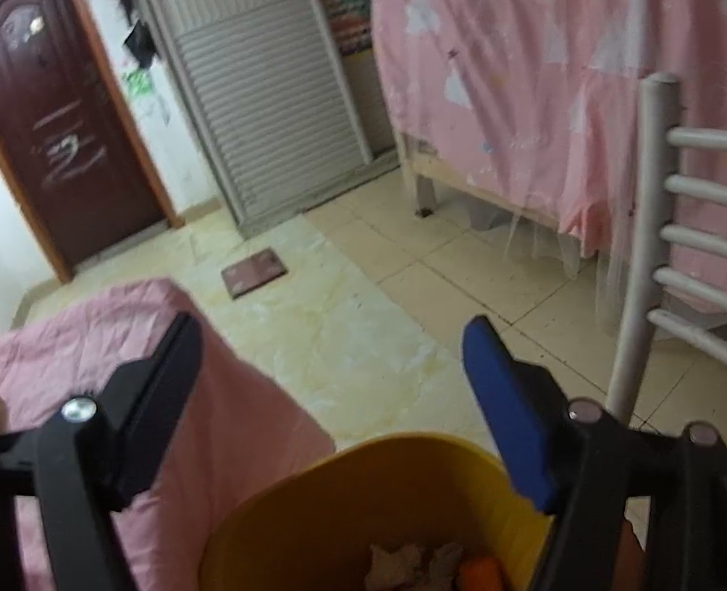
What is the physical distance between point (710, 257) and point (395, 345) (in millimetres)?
903

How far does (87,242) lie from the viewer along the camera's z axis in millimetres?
2428

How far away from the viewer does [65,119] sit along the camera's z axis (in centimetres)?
206.0

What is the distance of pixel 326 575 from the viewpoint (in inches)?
14.80

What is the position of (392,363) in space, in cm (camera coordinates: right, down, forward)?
(8.5, 19.9, 128.6)

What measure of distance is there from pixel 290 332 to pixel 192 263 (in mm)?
931

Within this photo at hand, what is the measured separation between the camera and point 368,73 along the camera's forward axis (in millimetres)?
2101

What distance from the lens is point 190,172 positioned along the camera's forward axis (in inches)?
97.35

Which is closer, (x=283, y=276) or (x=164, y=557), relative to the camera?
(x=164, y=557)

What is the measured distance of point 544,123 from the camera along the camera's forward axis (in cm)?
105.6

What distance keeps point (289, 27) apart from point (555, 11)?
4.501 ft

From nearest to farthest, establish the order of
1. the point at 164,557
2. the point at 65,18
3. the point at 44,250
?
the point at 164,557
the point at 65,18
the point at 44,250

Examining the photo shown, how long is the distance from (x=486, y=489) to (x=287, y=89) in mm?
2011

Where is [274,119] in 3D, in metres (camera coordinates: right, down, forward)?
(-0.421, -0.832, 1.974)

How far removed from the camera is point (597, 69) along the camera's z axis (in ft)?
2.644

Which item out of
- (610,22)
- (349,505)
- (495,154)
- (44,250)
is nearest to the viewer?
(349,505)

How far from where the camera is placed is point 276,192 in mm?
2159

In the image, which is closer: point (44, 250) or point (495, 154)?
point (495, 154)

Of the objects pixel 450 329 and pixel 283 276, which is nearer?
pixel 450 329

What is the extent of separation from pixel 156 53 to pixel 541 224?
181.0 centimetres

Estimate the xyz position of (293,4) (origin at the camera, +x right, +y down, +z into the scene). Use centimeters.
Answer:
(-31.4, -133.8, 173.5)

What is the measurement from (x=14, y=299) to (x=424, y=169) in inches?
97.39

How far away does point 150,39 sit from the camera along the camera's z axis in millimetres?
1557
